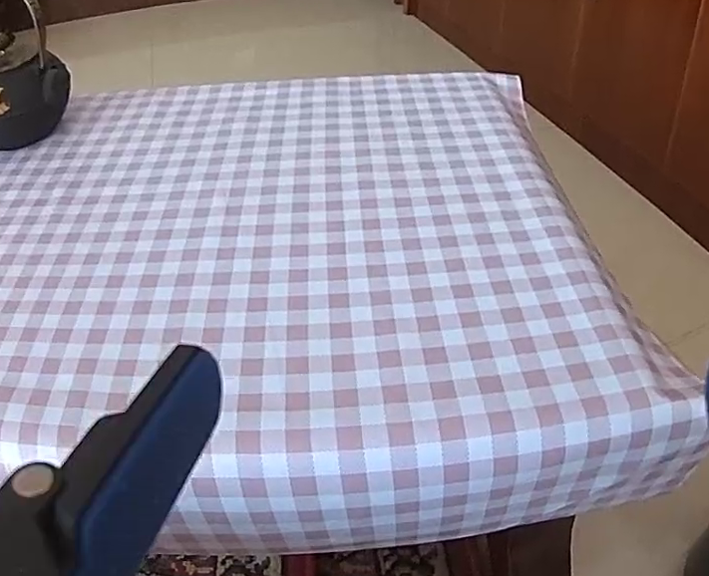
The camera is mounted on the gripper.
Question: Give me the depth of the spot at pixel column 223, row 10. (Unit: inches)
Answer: The spot at pixel column 223, row 10 sits about 94.7 in away.

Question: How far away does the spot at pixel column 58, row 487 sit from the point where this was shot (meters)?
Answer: That's 0.082 m.

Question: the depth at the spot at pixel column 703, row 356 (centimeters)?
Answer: 92.4 cm or so.

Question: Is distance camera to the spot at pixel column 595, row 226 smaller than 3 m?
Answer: Yes

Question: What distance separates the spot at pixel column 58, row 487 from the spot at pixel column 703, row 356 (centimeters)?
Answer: approx 106.0 cm

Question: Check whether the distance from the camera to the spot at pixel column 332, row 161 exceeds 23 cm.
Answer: Yes

